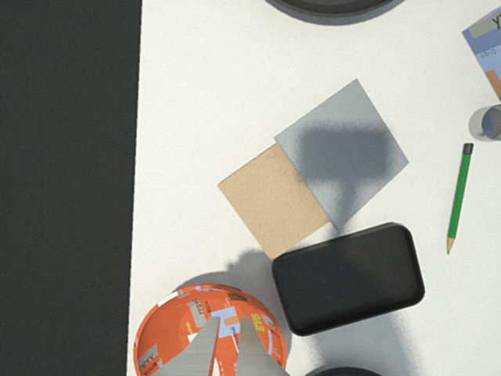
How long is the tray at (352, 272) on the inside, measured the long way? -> approximately 13 centimetres
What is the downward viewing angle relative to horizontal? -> approximately 82 deg
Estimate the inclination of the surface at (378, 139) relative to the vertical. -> approximately 67 deg
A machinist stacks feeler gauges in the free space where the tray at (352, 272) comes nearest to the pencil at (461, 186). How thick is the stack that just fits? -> approximately 3 centimetres
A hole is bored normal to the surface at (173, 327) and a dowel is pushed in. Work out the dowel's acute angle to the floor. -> approximately 53 deg
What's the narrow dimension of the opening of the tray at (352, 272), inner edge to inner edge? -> approximately 8 centimetres
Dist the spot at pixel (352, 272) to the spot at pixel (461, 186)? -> approximately 13 centimetres
